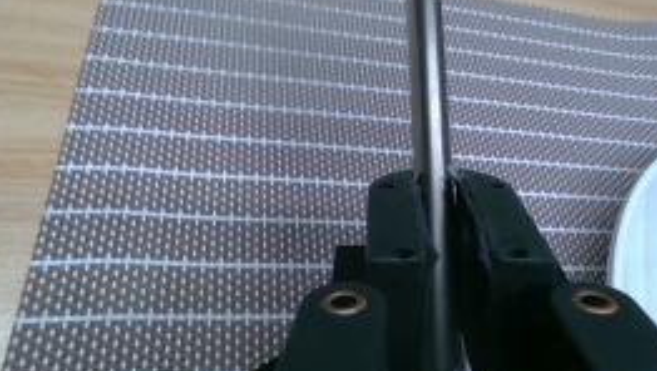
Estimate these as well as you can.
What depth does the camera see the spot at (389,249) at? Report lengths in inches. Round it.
It's 3 inches away.
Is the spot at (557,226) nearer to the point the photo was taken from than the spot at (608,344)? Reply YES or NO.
NO
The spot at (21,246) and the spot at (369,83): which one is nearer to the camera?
Should be the spot at (21,246).
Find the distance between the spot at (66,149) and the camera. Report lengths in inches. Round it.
The camera is 5 inches from the spot at (66,149).
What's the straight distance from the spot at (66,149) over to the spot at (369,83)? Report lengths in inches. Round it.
3 inches or so.
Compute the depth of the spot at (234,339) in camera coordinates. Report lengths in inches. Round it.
Close to 5 inches.
